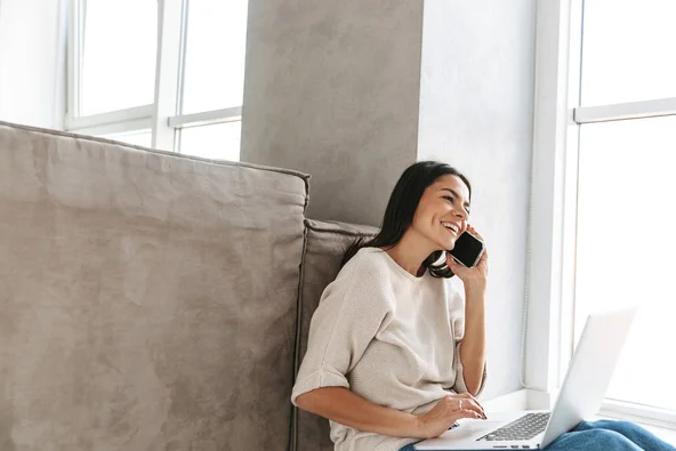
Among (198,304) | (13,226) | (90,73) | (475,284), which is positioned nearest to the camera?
(13,226)

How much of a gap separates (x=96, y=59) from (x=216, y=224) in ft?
8.62

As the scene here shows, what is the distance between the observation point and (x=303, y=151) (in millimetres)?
2010

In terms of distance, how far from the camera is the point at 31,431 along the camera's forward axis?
1.03 m

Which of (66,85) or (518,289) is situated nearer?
(518,289)

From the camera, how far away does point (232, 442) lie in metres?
1.33

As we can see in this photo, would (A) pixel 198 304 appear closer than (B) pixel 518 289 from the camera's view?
Yes

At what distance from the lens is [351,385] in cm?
130

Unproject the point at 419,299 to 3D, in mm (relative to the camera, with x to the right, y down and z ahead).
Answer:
(181, 165, 1428)

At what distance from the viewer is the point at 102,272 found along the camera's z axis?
111 centimetres

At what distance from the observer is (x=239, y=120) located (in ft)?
8.80

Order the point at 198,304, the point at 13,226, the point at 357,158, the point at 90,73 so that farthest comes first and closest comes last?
1. the point at 90,73
2. the point at 357,158
3. the point at 198,304
4. the point at 13,226

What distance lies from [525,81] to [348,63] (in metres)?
0.62

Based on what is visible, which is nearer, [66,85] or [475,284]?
[475,284]

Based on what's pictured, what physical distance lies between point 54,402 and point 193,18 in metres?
2.31

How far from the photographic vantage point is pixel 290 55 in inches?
80.7

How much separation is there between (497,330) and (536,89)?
2.64 ft

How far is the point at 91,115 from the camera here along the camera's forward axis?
11.1 feet

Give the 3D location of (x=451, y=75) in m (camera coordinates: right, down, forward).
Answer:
(0.32, -0.42, 1.81)

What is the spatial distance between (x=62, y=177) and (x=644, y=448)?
1.12 m

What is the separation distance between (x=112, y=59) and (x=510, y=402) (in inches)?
106

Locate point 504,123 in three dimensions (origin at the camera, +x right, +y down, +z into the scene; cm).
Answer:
(52, -32, 200)

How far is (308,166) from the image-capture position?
1.99m
